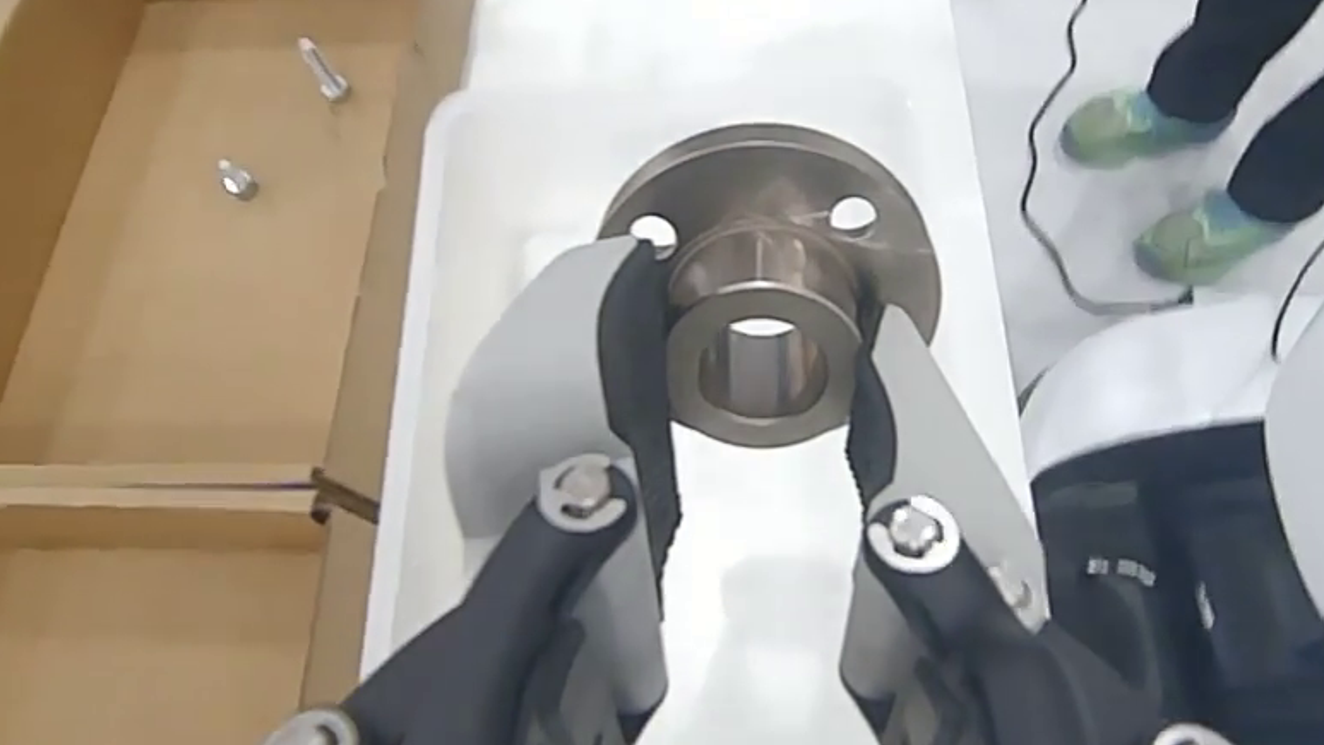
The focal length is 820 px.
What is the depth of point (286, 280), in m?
0.407
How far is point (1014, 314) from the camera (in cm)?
121.6
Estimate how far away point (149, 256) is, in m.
0.414
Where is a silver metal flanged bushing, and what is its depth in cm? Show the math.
Position in the image: (785, 228)
Edges: (670, 319), (922, 219)
Size in the image = sqrt((922 - 670)^2 + (319 - 219)^2) = 271 px
Physical size ≈ 3.8 cm
Depth = focal length * physical size / size in the image = 820 * 3.8 / 271 = 11.5 cm
